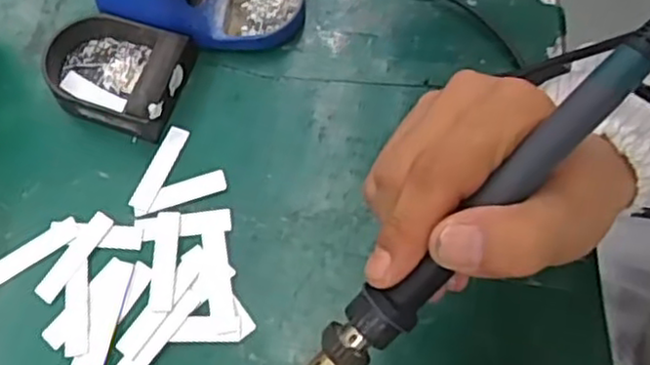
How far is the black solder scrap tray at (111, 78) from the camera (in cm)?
51.3
